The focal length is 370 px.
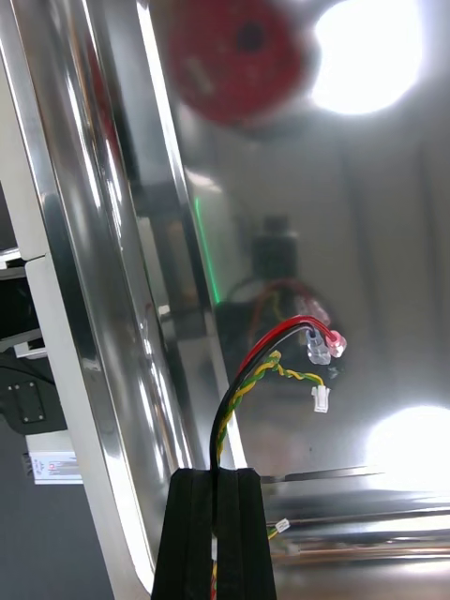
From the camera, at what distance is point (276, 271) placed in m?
0.170

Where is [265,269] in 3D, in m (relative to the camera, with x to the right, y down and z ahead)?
(0.022, -0.014, 0.171)

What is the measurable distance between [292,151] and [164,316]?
0.315 feet

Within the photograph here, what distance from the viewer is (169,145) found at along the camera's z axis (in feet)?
0.558

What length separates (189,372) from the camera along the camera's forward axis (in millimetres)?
183

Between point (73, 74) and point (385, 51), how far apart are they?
135mm

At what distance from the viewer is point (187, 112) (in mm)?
167

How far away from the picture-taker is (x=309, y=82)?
0.157 meters

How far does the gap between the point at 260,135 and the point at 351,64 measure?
46mm

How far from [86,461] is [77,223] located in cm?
12.7

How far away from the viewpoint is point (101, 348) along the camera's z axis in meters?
0.164

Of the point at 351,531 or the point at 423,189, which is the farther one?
the point at 351,531

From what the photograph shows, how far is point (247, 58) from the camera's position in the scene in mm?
159

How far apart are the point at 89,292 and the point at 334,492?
0.495ft

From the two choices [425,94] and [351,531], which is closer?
[425,94]

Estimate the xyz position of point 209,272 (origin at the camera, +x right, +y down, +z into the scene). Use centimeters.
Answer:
(-0.4, -1.3, 17.5)

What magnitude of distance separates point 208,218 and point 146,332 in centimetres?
6.2

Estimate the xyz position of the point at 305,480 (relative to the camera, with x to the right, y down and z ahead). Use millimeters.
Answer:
(44, 90, 182)

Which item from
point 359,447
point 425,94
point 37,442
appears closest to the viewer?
point 425,94

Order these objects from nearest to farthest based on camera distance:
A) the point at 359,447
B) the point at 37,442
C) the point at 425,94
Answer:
1. the point at 425,94
2. the point at 359,447
3. the point at 37,442

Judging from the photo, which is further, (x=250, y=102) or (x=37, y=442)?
(x=37, y=442)

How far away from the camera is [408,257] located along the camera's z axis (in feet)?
0.526

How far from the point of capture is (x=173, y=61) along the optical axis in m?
0.165
